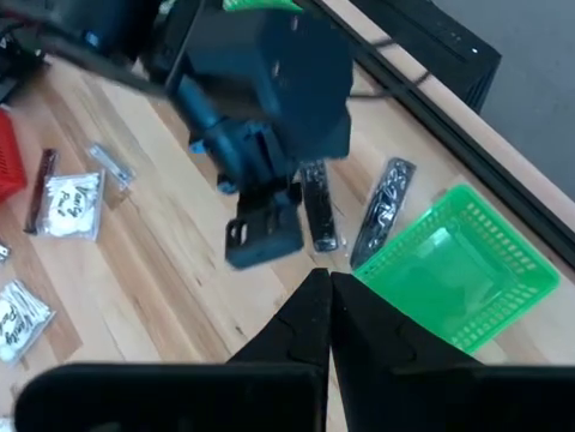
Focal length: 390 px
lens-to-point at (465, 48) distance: 75.0 centimetres
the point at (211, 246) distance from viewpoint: 47.0 centimetres
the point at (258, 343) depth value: 6.4 centimetres
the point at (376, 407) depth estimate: 6.4 centimetres
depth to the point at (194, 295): 46.6 centimetres
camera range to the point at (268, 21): 18.0 centimetres
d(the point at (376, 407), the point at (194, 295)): 42.7 centimetres
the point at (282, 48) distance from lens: 18.9 centimetres
